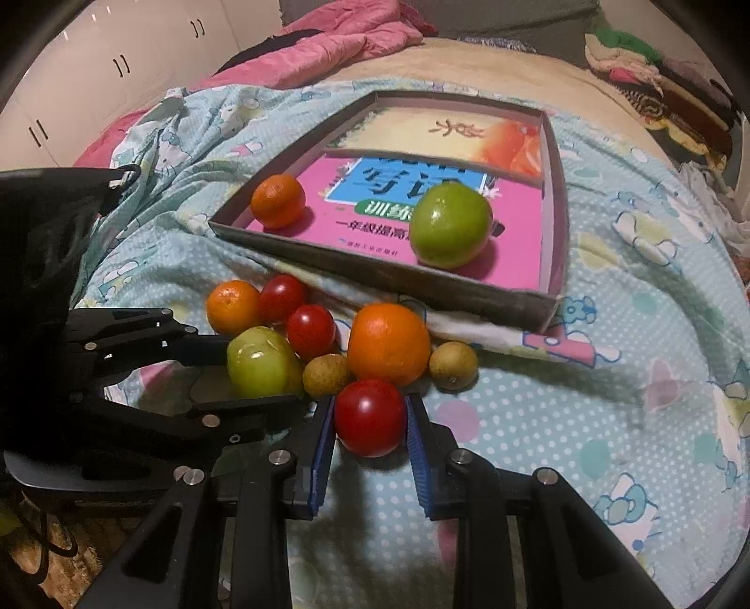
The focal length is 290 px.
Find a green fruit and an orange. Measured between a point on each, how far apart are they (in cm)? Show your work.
Green fruit: at (451, 220), depth ≈ 13.0 cm
Orange: at (389, 339), depth ≈ 12.1 cm
Gap in the image plane ≈ 6.5 cm
Depth gap = 13.0 − 12.1 = 0.9 cm
Distance = √(gap in the image plane² + depth gap²) = √(6.5² + 0.9²) = 6.6 cm
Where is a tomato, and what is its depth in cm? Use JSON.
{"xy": [368, 409], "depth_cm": 10.3}
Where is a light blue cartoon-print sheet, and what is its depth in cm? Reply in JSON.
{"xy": [595, 392], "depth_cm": 11.0}
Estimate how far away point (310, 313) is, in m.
0.146
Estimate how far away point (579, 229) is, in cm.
15.3
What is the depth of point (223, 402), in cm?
10.7
